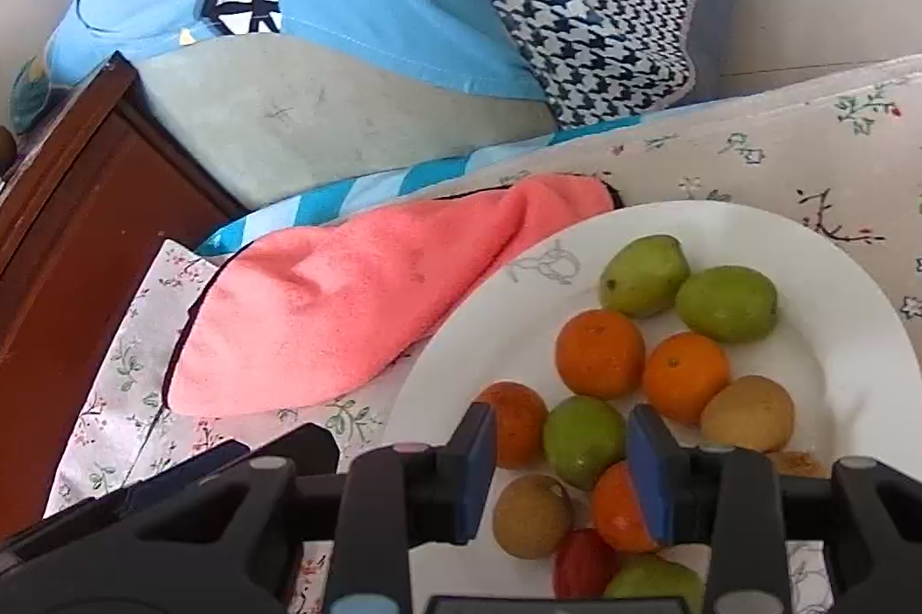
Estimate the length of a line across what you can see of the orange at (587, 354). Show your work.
Actual size ~ 3.1 cm
Edges: (556, 354), (645, 354)
Apparent size = 645 - 556 = 89 px
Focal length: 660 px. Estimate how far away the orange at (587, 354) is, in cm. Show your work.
Depth = focal length * actual size / apparent size = 660 * 3.1 / 89 = 23.0 cm
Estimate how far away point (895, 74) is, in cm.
26.8
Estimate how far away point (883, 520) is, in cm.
6.9
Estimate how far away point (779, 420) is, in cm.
18.4
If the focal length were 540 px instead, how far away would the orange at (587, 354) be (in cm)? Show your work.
Depth = focal length * actual size / apparent size = 540 * 3.1 / 89 = 18.8 cm
